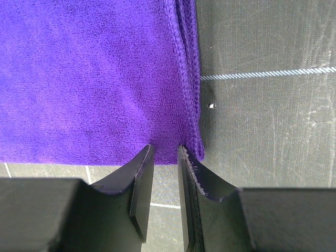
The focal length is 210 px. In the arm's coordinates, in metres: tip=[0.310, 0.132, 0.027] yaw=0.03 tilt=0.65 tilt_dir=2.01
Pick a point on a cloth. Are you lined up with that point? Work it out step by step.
Cloth: at (89, 79)
Going straight down, the gripper lands at: (165, 149)
Offset right in the picture ~ -0.058 m
Offset up in the picture ~ 0.050 m
Picture right, in the arm's axes = (cos(yaw), sin(yaw)) = (cos(0.03), sin(0.03)) = (1.000, 0.030)
Picture up, in the arm's axes = (-sin(yaw), cos(yaw)) = (-0.030, 1.000)
Move = offset right * picture right + offset up * picture up = -0.058 * (1.000, 0.030) + 0.050 * (-0.030, 1.000) = (-0.060, 0.048) m
Goal = tip + move = (0.310, 0.132) + (-0.060, 0.048) = (0.250, 0.180) m
Distance to move = sqrt((-0.060)**2 + 0.048**2) = 0.077 m
Lined up (within 0.02 m)? 0.077 >= 0.02, so no
